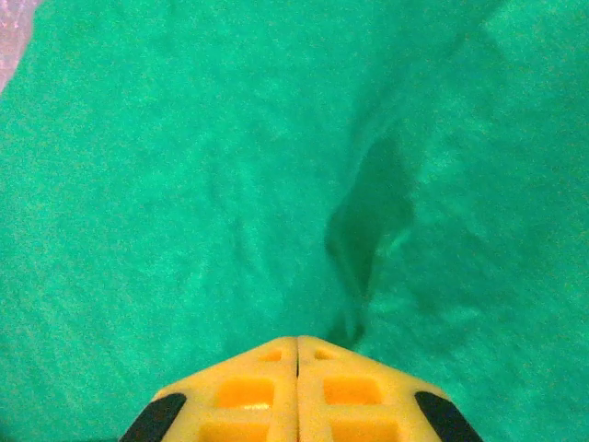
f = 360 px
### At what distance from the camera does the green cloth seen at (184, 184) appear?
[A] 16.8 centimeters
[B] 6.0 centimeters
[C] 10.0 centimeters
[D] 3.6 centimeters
A

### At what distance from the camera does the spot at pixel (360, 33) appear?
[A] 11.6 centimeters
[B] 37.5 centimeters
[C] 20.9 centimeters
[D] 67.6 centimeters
A

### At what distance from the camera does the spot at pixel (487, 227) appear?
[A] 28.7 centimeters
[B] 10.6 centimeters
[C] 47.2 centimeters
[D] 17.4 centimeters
B

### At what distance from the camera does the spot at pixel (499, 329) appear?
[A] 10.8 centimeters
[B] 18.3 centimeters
A

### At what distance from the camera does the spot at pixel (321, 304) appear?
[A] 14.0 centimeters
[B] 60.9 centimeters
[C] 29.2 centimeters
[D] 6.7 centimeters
A

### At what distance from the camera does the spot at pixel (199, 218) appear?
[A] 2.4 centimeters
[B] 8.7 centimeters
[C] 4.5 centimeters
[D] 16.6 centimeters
D

